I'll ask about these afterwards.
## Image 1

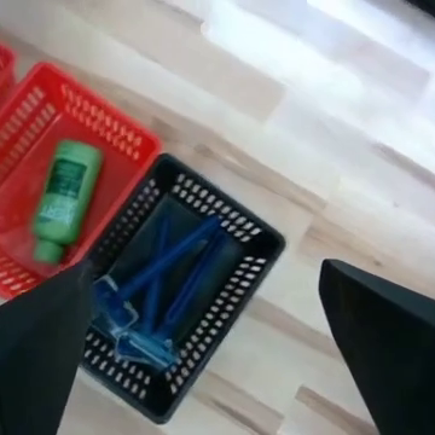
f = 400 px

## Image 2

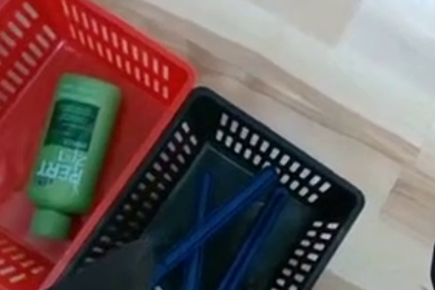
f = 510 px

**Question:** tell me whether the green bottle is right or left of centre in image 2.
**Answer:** left

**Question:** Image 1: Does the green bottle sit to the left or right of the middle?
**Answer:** left

